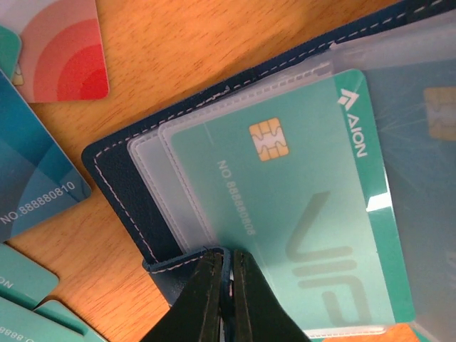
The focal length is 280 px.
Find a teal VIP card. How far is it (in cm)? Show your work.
Pixel: (282, 176)
Opposite edges: (218, 241), (388, 192)
Apparent size = sqrt((388 - 218)**2 + (241 - 192)**2) = 177 px
Real size ~ 5.1 cm
Distance from the camera = focal length * real size / apparent size = 280 * 5.1 / 177 = 8.1 cm
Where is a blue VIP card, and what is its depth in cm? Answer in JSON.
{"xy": [41, 184], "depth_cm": 8.6}
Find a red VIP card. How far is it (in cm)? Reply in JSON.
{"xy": [62, 65], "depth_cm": 7.7}
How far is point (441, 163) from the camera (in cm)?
6.6
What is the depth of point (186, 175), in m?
0.080
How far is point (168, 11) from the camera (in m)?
0.076
